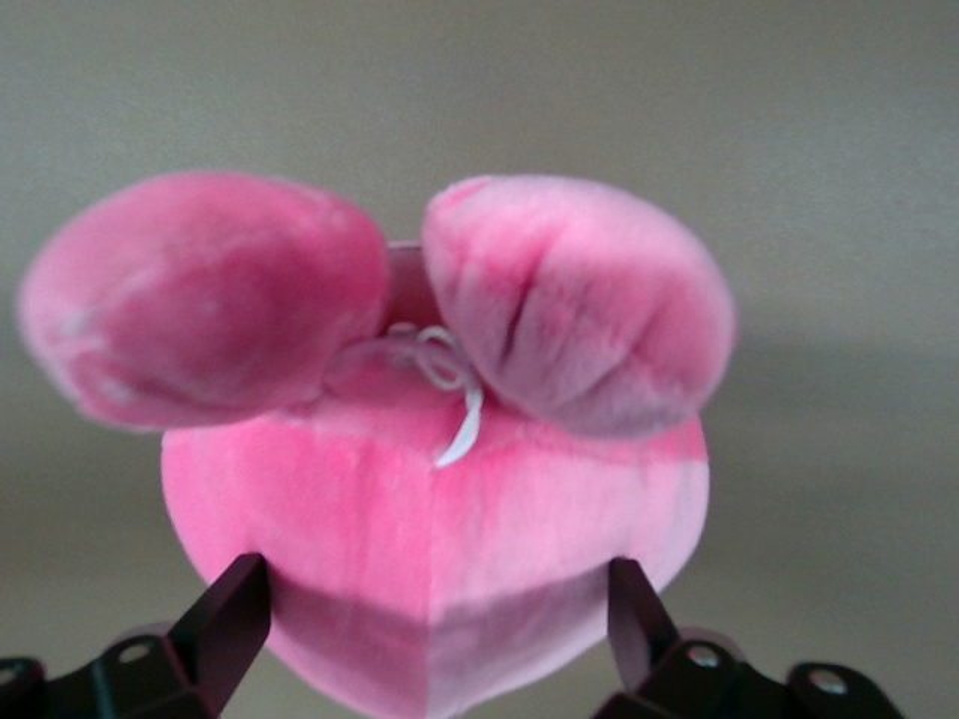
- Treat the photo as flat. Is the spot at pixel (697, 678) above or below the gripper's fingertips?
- below
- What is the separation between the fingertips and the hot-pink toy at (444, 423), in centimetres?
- 6.4 cm
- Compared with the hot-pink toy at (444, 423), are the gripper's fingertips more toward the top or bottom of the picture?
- bottom
